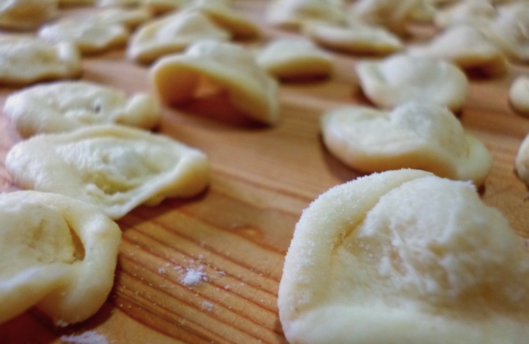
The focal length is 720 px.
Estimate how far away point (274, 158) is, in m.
0.105
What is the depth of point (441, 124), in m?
0.096
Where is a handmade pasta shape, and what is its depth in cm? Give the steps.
Location: (110, 166)
Opposite edges: (6, 162), (208, 173)
Size in the image = √((208 - 6)² + (173 - 162)²) = 202 px
Actual size ≈ 2.6 cm
Distance = focal length · actual size / size in the image = 720 · 2.6 / 202 = 9.3 cm
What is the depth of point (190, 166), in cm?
9.4
